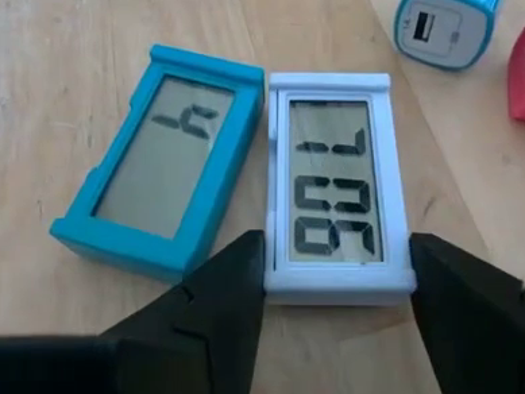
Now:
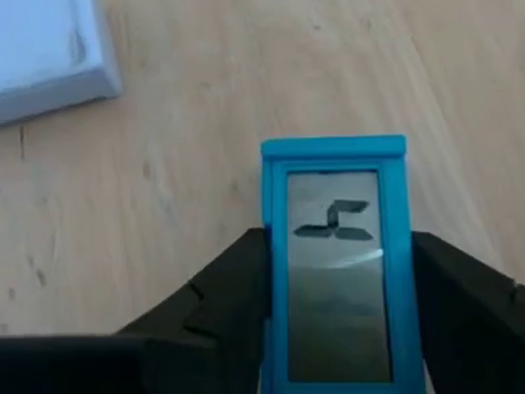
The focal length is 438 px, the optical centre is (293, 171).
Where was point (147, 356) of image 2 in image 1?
on the gripper
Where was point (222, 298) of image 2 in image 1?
on the gripper
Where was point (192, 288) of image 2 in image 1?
on the gripper
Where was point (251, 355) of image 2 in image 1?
on the gripper
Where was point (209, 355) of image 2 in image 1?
on the gripper
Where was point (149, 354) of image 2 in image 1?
on the gripper
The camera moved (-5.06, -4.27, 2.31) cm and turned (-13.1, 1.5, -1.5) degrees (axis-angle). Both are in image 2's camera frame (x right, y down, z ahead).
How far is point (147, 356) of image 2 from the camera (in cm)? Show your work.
In image 1: it moves with the camera, so can't triangulate
Estimated depth: about 3.7 cm
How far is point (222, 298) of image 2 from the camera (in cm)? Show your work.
In image 1: it moves with the camera, so can't triangulate
Estimated depth: about 6.9 cm
